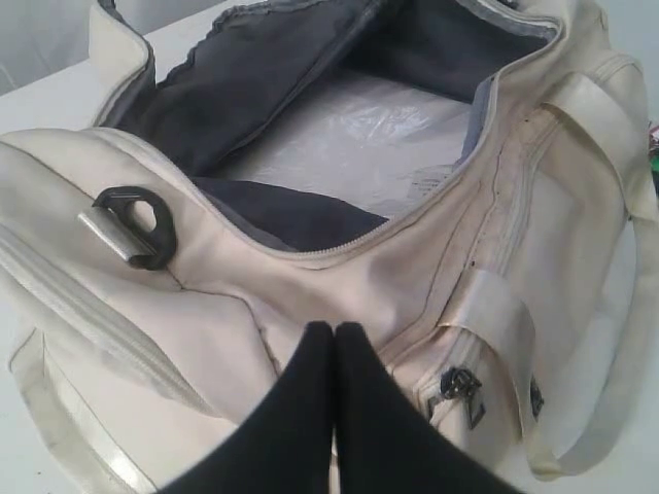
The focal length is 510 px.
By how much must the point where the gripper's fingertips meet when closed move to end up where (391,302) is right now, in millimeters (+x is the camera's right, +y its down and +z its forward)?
(25, 1, 94)

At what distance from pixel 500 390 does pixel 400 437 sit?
17.4 cm

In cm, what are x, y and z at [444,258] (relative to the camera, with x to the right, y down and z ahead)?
(5.6, 1.7, 24.4)

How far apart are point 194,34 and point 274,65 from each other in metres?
0.299

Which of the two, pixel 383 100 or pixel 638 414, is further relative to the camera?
pixel 383 100

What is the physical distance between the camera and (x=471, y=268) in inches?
9.61

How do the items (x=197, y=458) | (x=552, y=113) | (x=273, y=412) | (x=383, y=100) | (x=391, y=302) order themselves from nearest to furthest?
1. (x=273, y=412)
2. (x=391, y=302)
3. (x=197, y=458)
4. (x=552, y=113)
5. (x=383, y=100)

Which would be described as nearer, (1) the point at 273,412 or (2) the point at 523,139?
(1) the point at 273,412

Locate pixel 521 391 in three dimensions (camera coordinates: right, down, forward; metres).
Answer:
(0.088, 0.076, 0.233)

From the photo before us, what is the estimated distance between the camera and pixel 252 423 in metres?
0.076

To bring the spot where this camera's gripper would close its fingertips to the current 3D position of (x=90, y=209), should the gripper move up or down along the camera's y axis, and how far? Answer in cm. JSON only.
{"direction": "up", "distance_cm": 3.9}

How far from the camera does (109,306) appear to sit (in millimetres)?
213

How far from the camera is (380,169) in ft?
1.443

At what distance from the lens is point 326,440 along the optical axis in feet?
0.244

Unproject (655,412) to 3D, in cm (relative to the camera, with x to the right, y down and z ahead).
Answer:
(20.7, 11.9, 32.3)

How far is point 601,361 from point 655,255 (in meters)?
0.092

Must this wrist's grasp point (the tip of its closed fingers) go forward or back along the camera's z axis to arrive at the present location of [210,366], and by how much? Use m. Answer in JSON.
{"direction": "forward", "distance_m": 0.077}

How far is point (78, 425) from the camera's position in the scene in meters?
0.325

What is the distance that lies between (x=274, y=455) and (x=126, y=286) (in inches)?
6.88

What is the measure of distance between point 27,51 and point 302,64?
0.449 meters

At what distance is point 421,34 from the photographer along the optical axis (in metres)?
0.496

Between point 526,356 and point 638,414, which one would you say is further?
point 638,414

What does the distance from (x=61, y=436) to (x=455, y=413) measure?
0.256 metres

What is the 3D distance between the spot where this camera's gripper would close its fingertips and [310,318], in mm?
100

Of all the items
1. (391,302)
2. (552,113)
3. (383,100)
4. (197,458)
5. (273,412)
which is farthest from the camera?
(383,100)

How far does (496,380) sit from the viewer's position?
0.733ft

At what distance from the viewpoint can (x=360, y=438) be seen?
72 millimetres
